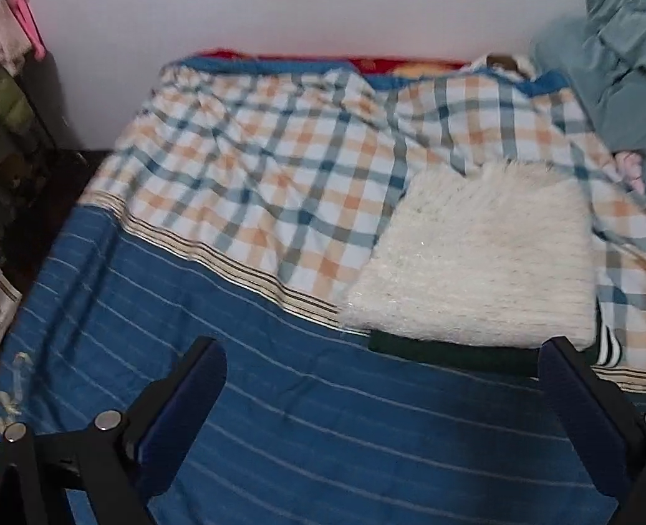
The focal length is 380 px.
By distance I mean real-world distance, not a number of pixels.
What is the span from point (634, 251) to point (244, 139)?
69.0 centimetres

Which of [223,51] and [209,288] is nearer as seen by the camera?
[209,288]

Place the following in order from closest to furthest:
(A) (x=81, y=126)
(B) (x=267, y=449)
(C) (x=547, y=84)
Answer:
(B) (x=267, y=449) → (C) (x=547, y=84) → (A) (x=81, y=126)

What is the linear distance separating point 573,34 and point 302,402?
77.7cm

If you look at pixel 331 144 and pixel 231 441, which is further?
pixel 331 144

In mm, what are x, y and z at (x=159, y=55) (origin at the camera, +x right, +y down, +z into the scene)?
(-553, -650, 1040)

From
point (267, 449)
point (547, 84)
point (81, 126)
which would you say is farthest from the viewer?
point (81, 126)

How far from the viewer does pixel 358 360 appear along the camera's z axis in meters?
0.447

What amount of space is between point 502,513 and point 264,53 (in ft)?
3.691

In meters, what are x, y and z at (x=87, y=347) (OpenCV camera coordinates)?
(-0.370, 0.138, 0.510)

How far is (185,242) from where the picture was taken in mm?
589

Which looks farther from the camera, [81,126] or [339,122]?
[81,126]

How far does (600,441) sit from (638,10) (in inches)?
31.15

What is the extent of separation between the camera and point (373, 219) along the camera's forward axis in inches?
21.51

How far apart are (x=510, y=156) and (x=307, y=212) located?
32.7cm

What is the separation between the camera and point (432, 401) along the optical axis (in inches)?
15.74

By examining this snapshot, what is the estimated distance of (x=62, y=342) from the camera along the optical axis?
1.697 ft

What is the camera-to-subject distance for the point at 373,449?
1.245ft

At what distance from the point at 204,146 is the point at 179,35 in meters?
0.545

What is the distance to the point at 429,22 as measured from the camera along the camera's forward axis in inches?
28.74

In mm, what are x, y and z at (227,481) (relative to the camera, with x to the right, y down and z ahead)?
(-114, 249, 379)

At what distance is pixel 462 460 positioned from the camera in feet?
1.169

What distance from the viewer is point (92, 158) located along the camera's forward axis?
1.632 m
